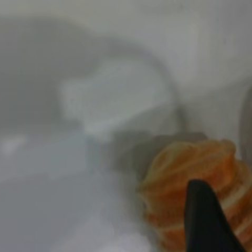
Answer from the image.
How far is the bread located at 202,168 from where the picture was taken?
Options: 16.2 cm | 32.2 cm
16.2 cm

How far is the spot at pixel 68,119 from where the picture was taken?
Options: 10.7 cm | 28.0 cm | 17.3 cm | 6.6 cm
17.3 cm

How far is the spot at pixel 163,135 from where the picture was taken?
Options: 9.2 cm | 19.6 cm
19.6 cm

How far is the spot at pixel 230,238 from where the picture was taken?
Options: 6.0 cm | 4.3 cm | 11.9 cm | 8.5 cm
8.5 cm

How far is the spot at pixel 158,100 from where the picture was taken?
Options: 19.3 cm | 32.6 cm
19.3 cm

How far is the spot at pixel 109,67 from where the picture was taken?
Options: 5.9 cm | 8.5 cm | 12.3 cm | 17.9 cm
17.9 cm

I'd like the distance from the camera to the spot at pixel 43,27.
Options: 23.7 cm | 16.3 cm | 11.2 cm
16.3 cm

